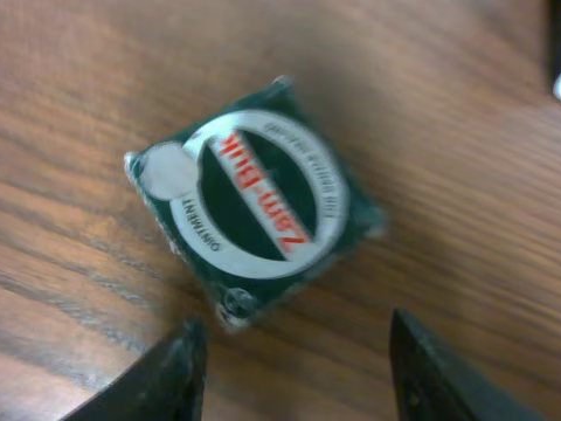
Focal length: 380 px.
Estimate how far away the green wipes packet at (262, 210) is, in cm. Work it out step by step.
Real size ~ 6.0 cm
Edges: (202, 122), (309, 279)
Size in the image = sqrt((309 - 202)**2 + (279 - 122)**2) = 190 px
Depth = focal length * real size / size in the image = 380 * 6.0 / 190 = 12.0 cm
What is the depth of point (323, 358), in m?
0.13
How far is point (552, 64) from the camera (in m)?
0.20
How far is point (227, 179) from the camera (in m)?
0.12
